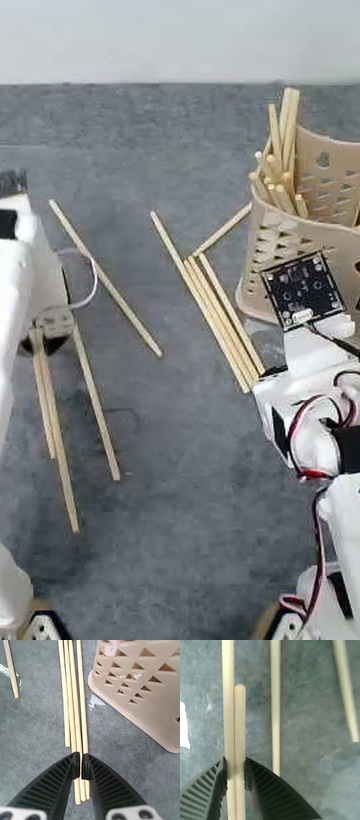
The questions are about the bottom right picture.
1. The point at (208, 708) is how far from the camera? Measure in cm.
15.3 centimetres
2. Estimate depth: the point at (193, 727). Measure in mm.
158 millimetres
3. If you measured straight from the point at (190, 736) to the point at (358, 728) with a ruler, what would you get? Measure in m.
0.133 metres
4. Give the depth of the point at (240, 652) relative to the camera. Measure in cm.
14.0 centimetres
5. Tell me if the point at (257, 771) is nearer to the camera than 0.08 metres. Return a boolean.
false
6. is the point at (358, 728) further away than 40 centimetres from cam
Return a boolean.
false
